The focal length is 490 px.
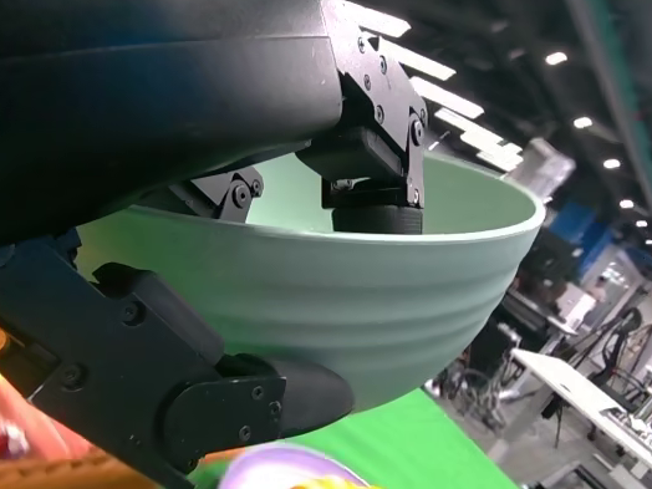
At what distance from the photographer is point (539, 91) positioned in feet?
18.910

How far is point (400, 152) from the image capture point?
112 mm

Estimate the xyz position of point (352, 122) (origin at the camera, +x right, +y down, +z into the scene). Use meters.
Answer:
(0.006, -0.025, 0.102)

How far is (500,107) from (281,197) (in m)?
6.467

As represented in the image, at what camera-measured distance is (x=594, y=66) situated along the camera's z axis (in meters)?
4.676

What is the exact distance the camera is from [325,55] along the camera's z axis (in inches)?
2.85

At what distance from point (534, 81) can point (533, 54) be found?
0.488 metres

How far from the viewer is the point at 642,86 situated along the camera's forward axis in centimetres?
475.9

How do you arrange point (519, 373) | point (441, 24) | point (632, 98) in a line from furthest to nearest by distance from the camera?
point (441, 24) > point (632, 98) > point (519, 373)

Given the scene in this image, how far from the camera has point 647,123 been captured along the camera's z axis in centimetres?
523.5

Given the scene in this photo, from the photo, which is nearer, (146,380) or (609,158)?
(146,380)

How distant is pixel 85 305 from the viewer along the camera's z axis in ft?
0.212

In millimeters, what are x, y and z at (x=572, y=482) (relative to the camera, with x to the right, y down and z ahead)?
(1502, 1446, 2800)

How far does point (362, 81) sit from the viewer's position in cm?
9.7

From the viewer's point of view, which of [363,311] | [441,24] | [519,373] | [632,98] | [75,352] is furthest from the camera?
[441,24]

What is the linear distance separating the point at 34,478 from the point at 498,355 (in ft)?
10.325

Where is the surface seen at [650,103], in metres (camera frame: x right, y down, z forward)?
(3.415, -1.486, 4.927)

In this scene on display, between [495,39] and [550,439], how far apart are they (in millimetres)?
4242

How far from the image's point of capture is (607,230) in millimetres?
6338

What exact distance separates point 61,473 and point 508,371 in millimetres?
3376

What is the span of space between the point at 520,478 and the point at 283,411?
2.956 metres

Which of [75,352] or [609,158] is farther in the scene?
[609,158]

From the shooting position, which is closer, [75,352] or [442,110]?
[75,352]
